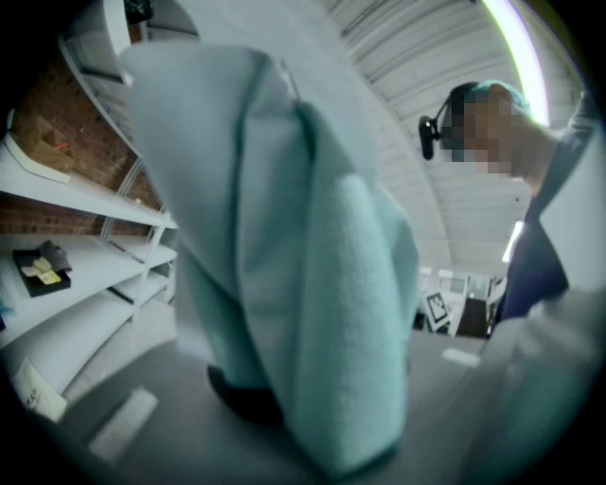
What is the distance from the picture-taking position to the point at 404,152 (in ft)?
4.215

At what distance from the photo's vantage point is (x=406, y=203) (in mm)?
1941

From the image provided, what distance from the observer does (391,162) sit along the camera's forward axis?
151.6cm

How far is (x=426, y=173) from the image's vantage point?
4.418 feet

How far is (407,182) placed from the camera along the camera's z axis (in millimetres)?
1613

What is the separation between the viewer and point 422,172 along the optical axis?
1.324m

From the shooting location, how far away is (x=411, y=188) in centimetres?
165.7
